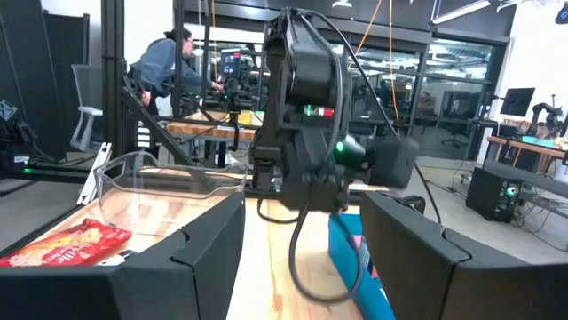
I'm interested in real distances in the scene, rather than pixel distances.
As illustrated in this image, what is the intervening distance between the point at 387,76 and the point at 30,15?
4653 millimetres

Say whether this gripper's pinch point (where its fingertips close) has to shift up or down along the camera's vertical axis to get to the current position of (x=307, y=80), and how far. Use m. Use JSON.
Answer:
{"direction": "up", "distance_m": 0.098}

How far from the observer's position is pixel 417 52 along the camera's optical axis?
4.679 meters

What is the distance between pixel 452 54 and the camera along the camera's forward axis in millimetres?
4846

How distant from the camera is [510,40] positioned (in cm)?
475.4

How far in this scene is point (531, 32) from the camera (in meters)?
4.402

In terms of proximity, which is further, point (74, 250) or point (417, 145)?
point (74, 250)

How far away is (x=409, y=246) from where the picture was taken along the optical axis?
0.247ft

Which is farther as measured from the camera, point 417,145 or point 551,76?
point 551,76

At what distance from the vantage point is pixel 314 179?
0.281 metres

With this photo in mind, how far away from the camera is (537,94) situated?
4.023 meters

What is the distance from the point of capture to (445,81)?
492.6 cm

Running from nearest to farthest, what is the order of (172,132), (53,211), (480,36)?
1. (172,132)
2. (53,211)
3. (480,36)

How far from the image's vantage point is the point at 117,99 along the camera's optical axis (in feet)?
2.135

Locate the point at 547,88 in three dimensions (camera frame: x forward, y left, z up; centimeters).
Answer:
(392.0, -364.6, 94.9)

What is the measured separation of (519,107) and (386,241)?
4.533 meters

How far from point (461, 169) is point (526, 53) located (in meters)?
2.003

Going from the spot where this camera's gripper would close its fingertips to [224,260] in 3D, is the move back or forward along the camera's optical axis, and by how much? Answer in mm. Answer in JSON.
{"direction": "back", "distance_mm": 31}

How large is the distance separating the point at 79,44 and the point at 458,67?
566.2 cm

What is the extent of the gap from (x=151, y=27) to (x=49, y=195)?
2.060m

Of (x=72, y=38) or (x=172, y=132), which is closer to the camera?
(x=172, y=132)

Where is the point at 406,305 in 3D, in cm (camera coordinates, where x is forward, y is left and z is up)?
(7.8, -3.4, -4.0)

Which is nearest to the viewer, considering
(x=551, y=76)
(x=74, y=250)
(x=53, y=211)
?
(x=74, y=250)

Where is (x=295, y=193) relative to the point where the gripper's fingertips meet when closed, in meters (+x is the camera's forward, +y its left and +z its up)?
(0.180, -0.002, -0.017)

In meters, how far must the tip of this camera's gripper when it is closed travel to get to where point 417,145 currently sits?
0.275

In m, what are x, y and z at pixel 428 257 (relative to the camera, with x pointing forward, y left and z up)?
(0.068, -0.035, -0.024)

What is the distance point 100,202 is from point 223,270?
0.506 meters
